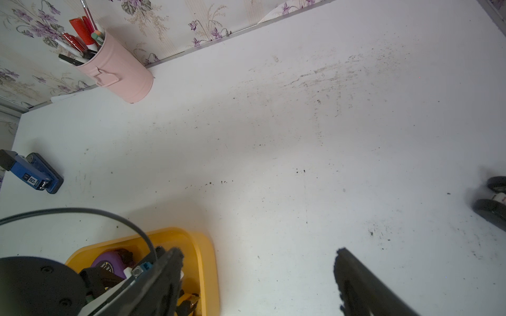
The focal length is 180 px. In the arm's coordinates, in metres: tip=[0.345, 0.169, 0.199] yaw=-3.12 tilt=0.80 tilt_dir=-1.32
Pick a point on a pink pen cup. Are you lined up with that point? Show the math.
Pink pen cup: at (120, 73)
Going straight down, the gripper lands at: (284, 232)
Gap right in the image ≈ -0.322 m
Gap up in the image ≈ 0.287 m
Image right, in the arm's axes = (cos(yaw), sin(yaw)) = (cos(-3.12), sin(-3.12)) = (-1.000, -0.022)
Image up, in the arm's axes = (-sin(yaw), cos(yaw)) = (0.022, -1.000)
Move = gap right × image right + gap up × image up = -0.322 × (-1.000, -0.022) + 0.287 × (0.022, -1.000) = (0.328, -0.280) m
Target = tip + move = (0.345, 0.169) + (0.328, -0.280) = (0.673, -0.111) m
Length of the move = √(0.328² + (-0.280)²) = 0.431 m
Lined up (within 0.02 m)? 0.431 ≥ 0.02, so no
